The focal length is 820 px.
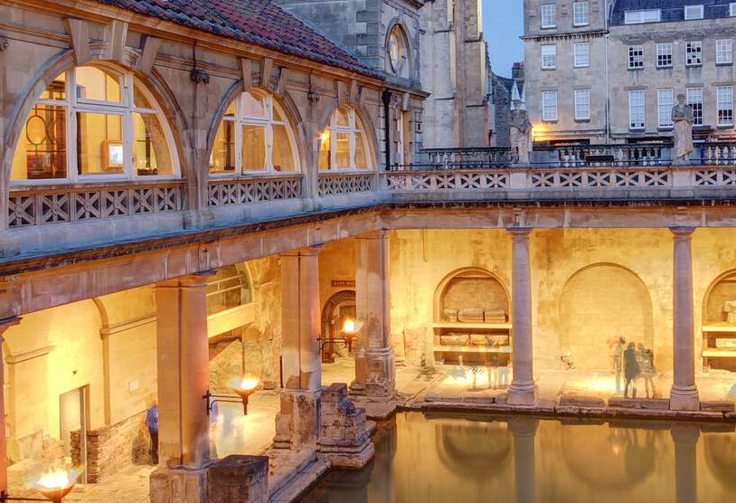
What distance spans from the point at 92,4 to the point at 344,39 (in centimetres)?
1601

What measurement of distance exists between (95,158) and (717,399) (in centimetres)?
1897

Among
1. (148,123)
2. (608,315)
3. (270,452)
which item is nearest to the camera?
(148,123)

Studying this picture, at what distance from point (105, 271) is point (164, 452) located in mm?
4803

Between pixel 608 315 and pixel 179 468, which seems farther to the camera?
pixel 608 315

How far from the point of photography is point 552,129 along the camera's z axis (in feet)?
165

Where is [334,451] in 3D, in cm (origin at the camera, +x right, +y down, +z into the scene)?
(-69, 491, 2154)

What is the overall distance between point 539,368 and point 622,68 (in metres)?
27.4

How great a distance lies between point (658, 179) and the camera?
2245 cm

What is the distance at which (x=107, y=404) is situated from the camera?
21.6 metres

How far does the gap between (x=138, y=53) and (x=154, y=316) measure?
1058cm

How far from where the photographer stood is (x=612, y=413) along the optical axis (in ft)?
76.8

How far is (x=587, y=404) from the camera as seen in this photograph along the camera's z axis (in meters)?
23.8

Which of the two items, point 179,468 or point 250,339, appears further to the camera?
point 250,339

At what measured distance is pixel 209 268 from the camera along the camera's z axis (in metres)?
16.5

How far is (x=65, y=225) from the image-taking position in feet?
43.3

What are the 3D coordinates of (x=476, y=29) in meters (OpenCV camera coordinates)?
(7.54, -15.30, 54.53)

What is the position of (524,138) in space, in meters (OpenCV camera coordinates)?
(4.76, -3.40, 23.99)

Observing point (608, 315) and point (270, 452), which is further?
point (608, 315)

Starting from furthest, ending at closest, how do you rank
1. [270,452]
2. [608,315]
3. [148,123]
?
[608,315] → [270,452] → [148,123]

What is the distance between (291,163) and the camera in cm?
2110

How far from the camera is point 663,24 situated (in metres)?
47.2

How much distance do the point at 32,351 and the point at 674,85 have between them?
40153mm
